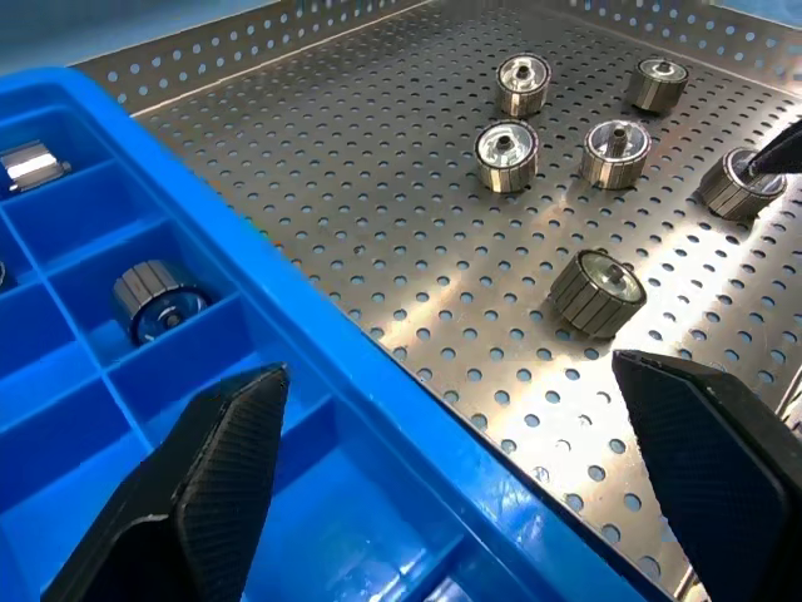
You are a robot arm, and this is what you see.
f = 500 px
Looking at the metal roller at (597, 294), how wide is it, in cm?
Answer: About 3.7 centimeters.
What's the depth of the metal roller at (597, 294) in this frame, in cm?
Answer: Around 22.3 centimeters.
